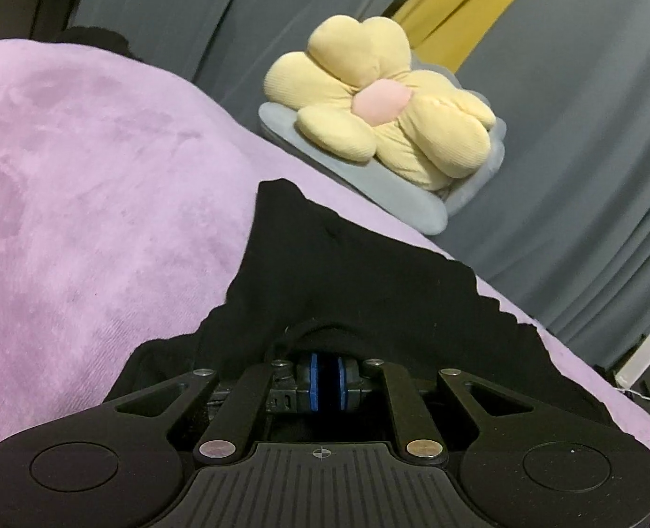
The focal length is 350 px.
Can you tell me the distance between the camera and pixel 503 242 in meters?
1.03

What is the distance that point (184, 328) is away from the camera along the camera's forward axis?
14.2 centimetres

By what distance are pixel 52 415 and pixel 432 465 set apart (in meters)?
0.12

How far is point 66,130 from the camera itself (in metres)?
0.19

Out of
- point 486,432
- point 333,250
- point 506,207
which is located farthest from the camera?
point 506,207

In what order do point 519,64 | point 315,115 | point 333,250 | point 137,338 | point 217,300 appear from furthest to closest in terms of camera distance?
point 519,64, point 315,115, point 333,250, point 217,300, point 137,338

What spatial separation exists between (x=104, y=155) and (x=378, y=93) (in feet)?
2.29

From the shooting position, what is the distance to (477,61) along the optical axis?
852mm

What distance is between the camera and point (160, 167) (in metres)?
0.21

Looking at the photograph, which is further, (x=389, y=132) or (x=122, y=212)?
(x=389, y=132)

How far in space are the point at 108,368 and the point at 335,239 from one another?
0.525 feet

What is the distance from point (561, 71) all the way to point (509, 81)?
0.18m

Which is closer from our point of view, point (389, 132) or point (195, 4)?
point (389, 132)

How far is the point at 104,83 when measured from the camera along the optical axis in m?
0.26

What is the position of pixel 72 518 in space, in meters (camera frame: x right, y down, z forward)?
(-0.040, 0.041, 0.034)

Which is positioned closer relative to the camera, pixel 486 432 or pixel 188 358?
pixel 486 432

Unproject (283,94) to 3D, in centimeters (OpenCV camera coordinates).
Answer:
(-8.9, -36.4, 70.0)

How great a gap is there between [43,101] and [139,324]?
22.5cm

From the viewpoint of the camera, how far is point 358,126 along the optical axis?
2.216 feet

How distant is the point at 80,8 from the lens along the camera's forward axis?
995 millimetres

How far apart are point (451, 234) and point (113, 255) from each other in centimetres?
103.4

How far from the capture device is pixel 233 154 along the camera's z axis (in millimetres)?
268

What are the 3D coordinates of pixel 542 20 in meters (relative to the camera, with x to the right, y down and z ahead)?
(0.647, -0.717, 0.702)
